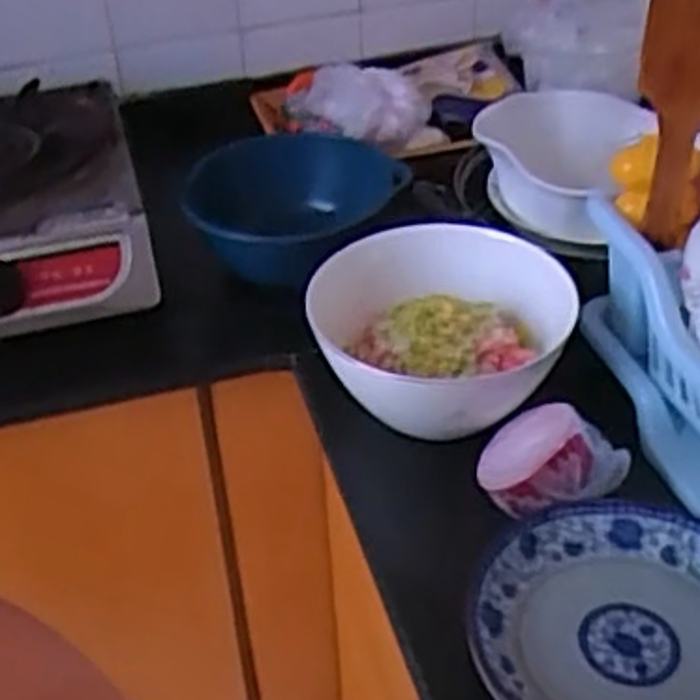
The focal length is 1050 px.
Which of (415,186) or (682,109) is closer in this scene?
(682,109)

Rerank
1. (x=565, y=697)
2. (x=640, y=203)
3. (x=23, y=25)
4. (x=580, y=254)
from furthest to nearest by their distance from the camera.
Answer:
(x=23, y=25) → (x=580, y=254) → (x=640, y=203) → (x=565, y=697)

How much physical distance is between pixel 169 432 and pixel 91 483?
0.087 metres

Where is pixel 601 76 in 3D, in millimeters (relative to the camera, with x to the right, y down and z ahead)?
(285, -312, 1203)

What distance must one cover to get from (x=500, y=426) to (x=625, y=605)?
0.544ft

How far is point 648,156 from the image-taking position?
78.3 centimetres

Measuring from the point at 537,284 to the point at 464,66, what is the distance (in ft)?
1.878

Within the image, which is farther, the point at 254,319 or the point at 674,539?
the point at 254,319

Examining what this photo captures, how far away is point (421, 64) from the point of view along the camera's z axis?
140.1 centimetres

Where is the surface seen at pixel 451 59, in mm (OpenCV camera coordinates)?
(135, -388, 1400)

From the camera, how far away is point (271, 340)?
983 mm

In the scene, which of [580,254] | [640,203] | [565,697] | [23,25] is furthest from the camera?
[23,25]

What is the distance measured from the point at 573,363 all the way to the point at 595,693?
346mm

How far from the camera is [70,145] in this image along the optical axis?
1.143 metres

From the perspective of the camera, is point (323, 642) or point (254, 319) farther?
point (323, 642)

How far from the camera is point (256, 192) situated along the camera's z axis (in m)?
1.184

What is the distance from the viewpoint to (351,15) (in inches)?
56.93

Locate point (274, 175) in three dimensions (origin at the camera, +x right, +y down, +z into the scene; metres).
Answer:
(-0.085, -0.197, 1.178)

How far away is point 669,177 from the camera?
0.795 metres

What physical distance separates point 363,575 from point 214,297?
49.8cm

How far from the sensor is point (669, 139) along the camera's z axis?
0.764m

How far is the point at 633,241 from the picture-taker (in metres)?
0.816

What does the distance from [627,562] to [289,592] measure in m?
0.766
